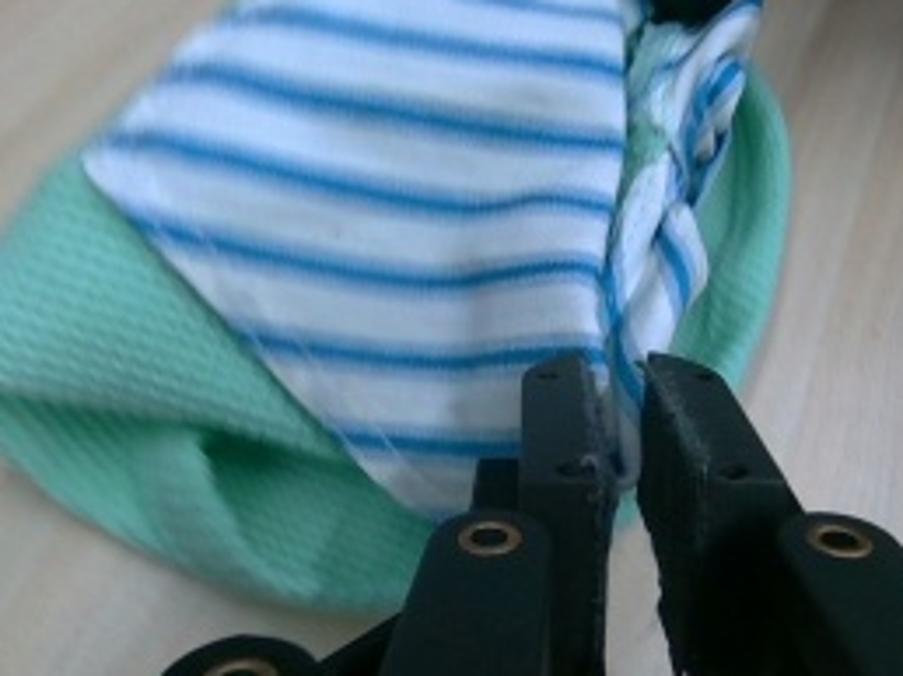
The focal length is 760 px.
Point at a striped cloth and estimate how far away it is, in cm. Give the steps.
Location: (407, 162)
Edge pixels: (89, 149), (704, 272)
Size in pixels = √((704 − 89)² + (272 − 149)²) = 627 px
True size ≈ 10.6 cm
Distance = focal length × true size / size in pixels = 760 × 10.6 / 627 = 12.8 cm
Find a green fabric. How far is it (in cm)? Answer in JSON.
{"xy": [71, 352], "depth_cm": 12.1}
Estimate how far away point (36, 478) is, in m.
0.131
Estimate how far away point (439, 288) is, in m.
0.119
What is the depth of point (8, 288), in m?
0.122
